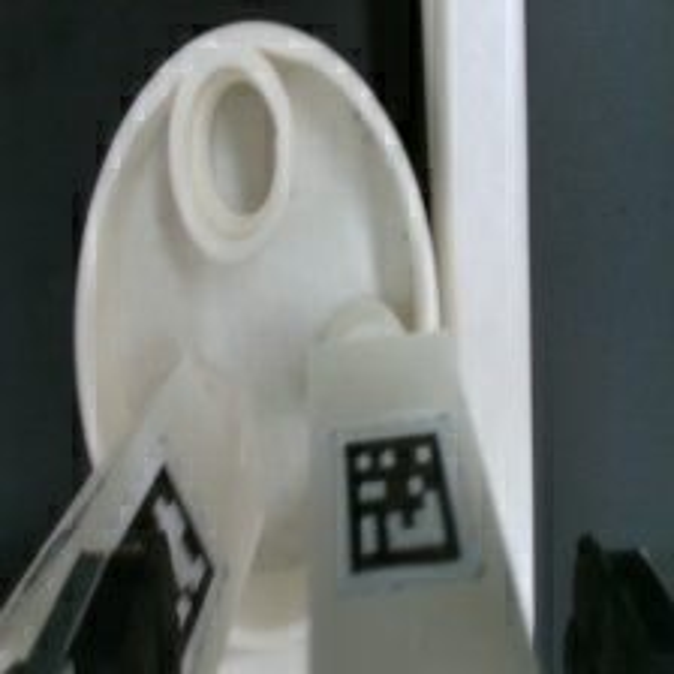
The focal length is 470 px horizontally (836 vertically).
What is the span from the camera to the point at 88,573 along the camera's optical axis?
0.231ft

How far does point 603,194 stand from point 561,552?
0.240ft

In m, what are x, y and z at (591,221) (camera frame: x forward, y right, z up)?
(0.159, 0.083, 0.021)

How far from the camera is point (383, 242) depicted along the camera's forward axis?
0.147 m

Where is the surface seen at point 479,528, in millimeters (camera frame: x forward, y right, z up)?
(84, 24, -19)

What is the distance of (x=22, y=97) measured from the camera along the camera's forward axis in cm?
15.0

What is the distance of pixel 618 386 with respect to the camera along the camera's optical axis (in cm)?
16.7

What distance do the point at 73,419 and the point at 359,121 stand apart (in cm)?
11.3

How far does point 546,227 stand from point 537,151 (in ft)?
0.047

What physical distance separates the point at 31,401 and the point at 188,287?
64 mm

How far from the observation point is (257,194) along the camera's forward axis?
0.145 metres

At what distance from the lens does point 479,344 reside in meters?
0.133

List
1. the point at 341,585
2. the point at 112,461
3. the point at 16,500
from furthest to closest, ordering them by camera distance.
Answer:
the point at 16,500 > the point at 112,461 > the point at 341,585

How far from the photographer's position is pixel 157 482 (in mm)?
106

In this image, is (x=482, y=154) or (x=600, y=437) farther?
(x=600, y=437)

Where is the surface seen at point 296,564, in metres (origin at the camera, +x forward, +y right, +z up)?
(0.158, -0.015, -0.044)

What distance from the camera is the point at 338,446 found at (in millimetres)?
97

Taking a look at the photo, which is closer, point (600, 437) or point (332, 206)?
point (332, 206)

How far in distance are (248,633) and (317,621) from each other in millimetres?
75

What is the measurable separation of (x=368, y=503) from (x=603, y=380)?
0.382ft

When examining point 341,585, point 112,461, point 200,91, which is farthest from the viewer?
point 200,91

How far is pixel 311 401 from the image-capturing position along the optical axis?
105mm

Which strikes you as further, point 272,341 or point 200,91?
point 272,341
